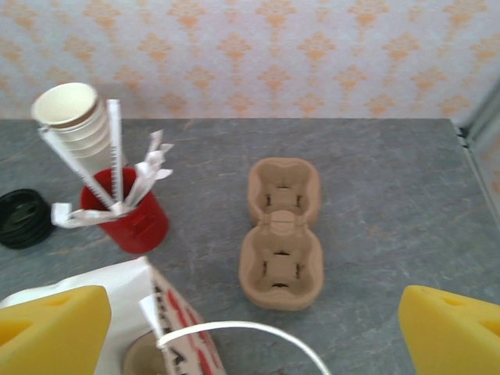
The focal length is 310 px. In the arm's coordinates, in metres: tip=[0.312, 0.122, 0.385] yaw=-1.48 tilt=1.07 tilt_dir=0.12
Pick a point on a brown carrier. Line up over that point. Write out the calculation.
Brown carrier: at (281, 234)
Going straight down, the gripper lands at: (271, 374)
Offset right in the image: about 0.020 m
Offset up in the image: about 0.157 m
Image right, in the arm's axes = (cos(yaw), sin(yaw)) = (cos(-1.48), sin(-1.48)) = (0.091, -0.996)
Image up, in the arm's axes = (-sin(yaw), cos(yaw)) = (0.996, 0.091)
Move = offset right * image right + offset up * image up = 0.020 * (0.091, -0.996) + 0.157 * (0.996, 0.091) = (0.158, -0.006) m
New position = tip + move = (0.312, 0.122) + (0.158, -0.006) = (0.470, 0.116) m
Distance to move = sqrt(0.158^2 + (-0.006)^2) = 0.158 m
Lined up before moving (within 0.02 m)? 0.158 >= 0.02, so no
